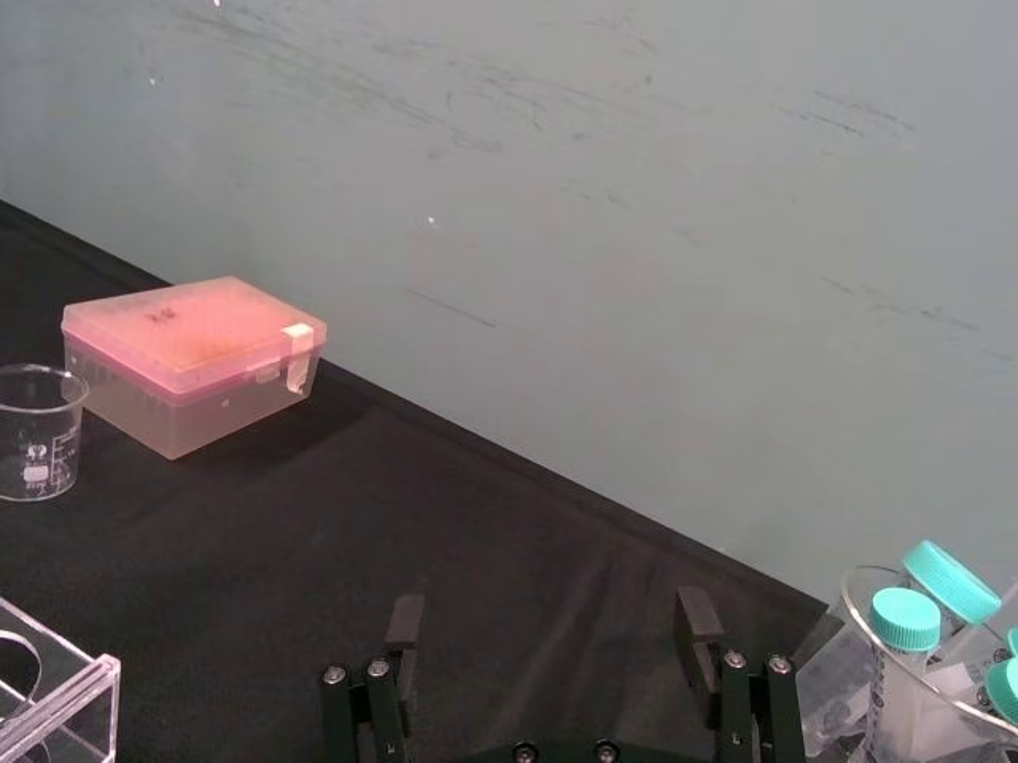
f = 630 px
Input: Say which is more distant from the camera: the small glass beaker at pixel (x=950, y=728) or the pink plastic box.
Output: the pink plastic box
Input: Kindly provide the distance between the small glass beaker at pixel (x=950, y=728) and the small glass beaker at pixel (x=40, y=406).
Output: approx. 38.7 cm
